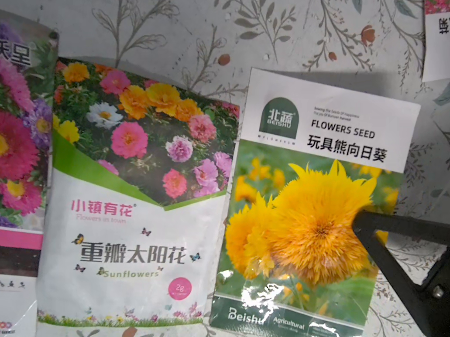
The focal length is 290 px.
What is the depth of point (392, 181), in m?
0.197
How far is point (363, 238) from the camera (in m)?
0.196
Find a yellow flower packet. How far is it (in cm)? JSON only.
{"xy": [308, 221], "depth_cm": 20.4}
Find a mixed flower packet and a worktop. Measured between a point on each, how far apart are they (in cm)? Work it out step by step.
Mixed flower packet: at (136, 202), depth ≈ 18.5 cm
Worktop: at (294, 17), depth ≈ 18.9 cm
Difference in the image plane ≈ 15.0 cm
Depth difference = 18.9 - 18.5 = 0.4 cm
Distance = sqrt(difference in the image plane^2 + depth difference^2) = sqrt(15.0^2 + 0.4^2) = 15.0 cm
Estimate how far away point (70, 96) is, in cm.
16.0
